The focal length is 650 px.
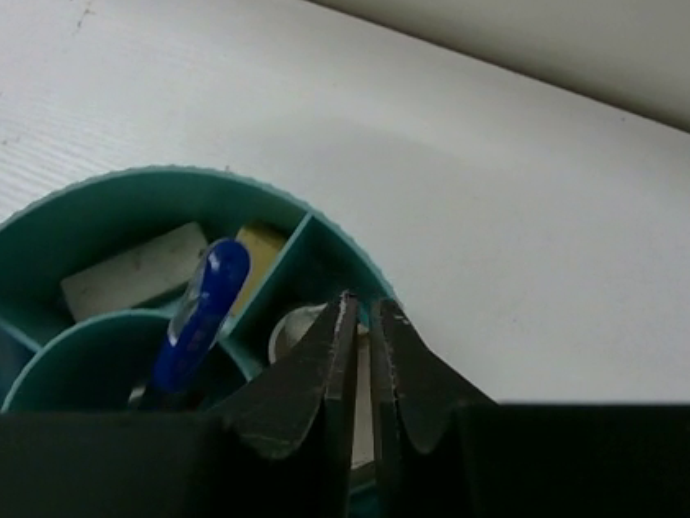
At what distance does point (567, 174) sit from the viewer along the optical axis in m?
0.29

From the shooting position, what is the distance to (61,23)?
0.965 ft

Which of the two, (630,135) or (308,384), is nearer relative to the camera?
(308,384)

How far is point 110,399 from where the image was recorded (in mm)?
190

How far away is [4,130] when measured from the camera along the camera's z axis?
28.5cm

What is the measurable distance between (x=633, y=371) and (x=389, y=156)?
141 millimetres

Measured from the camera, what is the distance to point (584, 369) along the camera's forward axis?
0.907ft

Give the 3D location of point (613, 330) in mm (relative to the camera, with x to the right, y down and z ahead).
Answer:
(117, 31, 280)

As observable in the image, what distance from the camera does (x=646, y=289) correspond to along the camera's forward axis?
0.930 ft

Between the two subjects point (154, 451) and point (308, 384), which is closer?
point (154, 451)

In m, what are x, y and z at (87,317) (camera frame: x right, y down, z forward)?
(-0.089, 0.020, 0.226)

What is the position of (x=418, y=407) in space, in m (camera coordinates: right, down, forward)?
(0.010, 0.019, 0.084)

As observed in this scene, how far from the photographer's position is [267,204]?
195 mm

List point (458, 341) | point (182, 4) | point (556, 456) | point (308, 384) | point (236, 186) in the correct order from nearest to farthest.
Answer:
point (556, 456) < point (308, 384) < point (236, 186) < point (458, 341) < point (182, 4)

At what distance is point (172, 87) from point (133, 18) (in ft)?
0.13

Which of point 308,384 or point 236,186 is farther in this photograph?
point 236,186

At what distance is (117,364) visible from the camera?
17.9cm

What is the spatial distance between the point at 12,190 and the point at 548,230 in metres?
0.24

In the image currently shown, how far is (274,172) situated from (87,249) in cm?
9.3

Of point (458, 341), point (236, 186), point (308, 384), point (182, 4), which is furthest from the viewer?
point (182, 4)

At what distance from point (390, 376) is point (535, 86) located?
24.1cm

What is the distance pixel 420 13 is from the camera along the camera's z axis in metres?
0.29

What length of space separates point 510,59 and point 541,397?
0.512 ft
